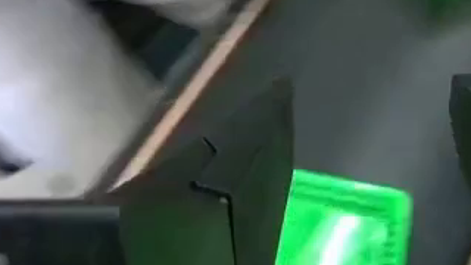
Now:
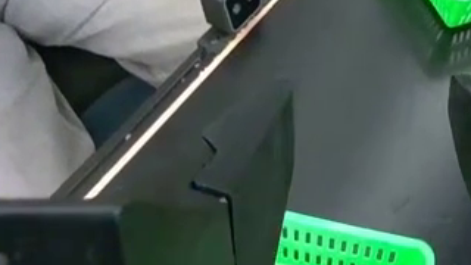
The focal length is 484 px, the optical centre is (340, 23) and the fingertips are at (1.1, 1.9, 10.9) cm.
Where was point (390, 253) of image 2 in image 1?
[380, 200]
